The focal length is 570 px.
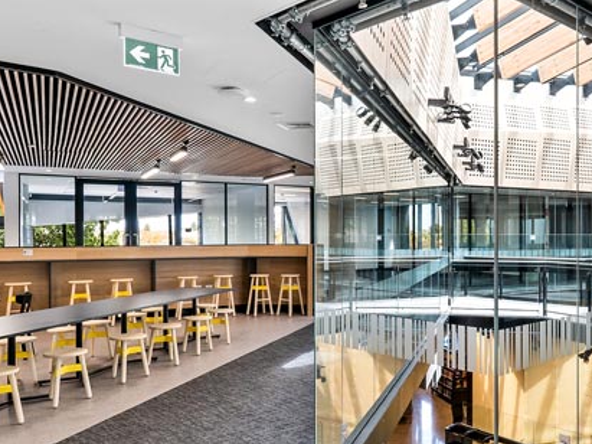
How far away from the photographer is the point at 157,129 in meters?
8.94

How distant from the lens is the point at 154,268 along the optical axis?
42.2 feet

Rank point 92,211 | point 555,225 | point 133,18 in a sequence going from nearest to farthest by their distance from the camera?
1. point 555,225
2. point 133,18
3. point 92,211

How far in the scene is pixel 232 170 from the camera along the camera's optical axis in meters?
13.5

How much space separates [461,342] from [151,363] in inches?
202

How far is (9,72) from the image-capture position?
5.88 m

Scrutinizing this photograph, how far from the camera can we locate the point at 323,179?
3.95 metres

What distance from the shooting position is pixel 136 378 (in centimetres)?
707

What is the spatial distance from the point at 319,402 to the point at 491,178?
77.3 inches

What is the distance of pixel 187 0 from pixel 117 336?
14.2ft

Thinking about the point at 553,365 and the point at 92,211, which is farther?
the point at 92,211

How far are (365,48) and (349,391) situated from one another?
90.8 inches

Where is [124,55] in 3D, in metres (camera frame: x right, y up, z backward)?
(-1.09, 1.13, -4.29)

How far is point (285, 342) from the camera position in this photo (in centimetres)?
896

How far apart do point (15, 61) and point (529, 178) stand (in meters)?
4.41

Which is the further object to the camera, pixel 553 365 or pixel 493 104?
pixel 553 365

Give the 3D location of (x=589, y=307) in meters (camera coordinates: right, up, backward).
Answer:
(1.99, -0.58, -3.53)

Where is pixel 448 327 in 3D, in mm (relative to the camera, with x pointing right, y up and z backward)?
(1096, -750, -3882)

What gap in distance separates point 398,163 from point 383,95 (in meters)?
0.49

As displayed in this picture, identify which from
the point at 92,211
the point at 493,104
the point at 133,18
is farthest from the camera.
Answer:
the point at 92,211

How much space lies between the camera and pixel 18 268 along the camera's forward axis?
39.9 feet

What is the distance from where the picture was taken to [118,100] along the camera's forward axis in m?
6.76
